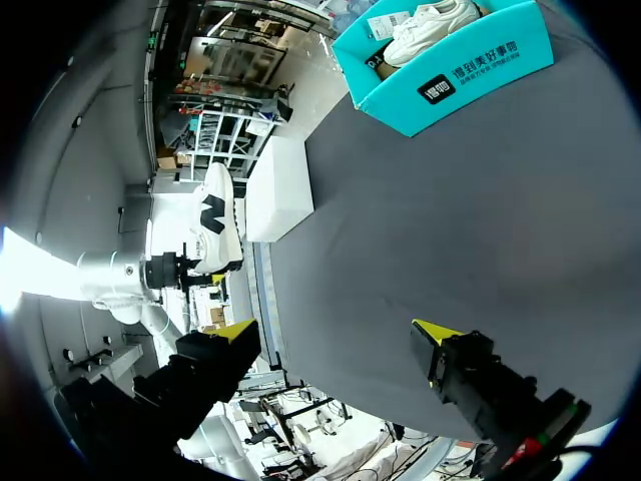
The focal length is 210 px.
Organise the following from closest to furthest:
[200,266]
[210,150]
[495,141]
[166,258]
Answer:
[495,141]
[166,258]
[200,266]
[210,150]

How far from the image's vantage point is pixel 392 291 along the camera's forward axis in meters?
0.444

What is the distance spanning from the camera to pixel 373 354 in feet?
1.590

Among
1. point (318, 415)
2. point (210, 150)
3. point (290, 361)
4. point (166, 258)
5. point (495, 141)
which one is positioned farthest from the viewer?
point (210, 150)

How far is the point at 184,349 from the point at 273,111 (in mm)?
3682

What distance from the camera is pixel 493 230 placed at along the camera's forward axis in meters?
0.269

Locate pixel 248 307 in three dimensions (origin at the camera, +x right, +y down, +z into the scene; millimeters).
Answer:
(-713, 498, 1578)

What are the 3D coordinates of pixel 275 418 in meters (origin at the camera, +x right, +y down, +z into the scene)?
(-0.545, 1.568, 1.389)

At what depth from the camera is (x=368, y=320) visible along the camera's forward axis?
50.1cm

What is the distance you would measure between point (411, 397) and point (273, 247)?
34.17 inches

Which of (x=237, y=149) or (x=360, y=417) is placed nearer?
(x=360, y=417)

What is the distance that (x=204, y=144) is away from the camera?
300.5cm

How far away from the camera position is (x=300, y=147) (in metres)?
0.734

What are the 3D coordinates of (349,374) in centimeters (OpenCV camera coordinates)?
(4.1, 39.1, 56.0)

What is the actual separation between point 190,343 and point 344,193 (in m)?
0.548

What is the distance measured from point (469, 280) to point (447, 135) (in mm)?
268

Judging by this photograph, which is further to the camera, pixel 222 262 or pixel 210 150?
pixel 210 150

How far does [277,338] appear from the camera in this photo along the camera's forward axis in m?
1.040

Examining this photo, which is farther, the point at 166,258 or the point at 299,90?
the point at 299,90

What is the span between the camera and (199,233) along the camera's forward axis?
1.347 ft

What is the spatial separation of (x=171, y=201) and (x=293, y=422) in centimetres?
544.4

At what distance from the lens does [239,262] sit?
17.42 inches

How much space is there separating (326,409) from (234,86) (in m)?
4.971
